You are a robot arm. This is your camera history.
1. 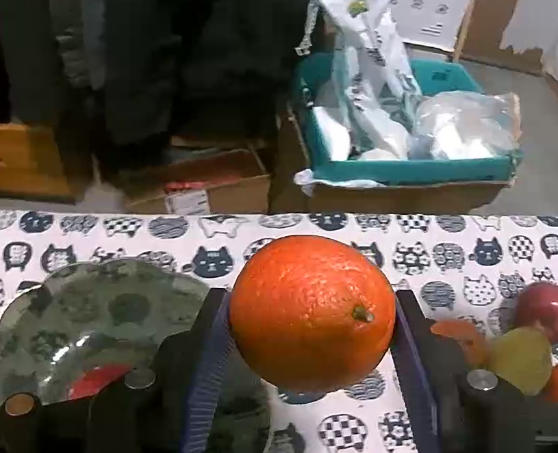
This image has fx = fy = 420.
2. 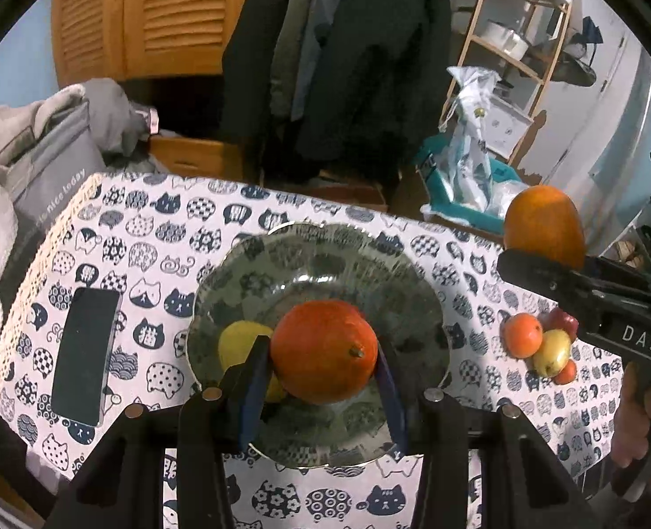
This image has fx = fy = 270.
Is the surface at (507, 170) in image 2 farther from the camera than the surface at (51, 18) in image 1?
Yes
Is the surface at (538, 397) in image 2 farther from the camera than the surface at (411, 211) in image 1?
No
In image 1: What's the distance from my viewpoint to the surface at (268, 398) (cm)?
31.0 centimeters
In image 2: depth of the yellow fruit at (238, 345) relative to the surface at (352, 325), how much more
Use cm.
10.6 centimeters
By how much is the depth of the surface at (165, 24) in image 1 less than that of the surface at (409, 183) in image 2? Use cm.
15.1 centimeters
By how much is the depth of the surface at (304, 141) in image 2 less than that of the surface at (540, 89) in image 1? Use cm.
107.9 centimeters
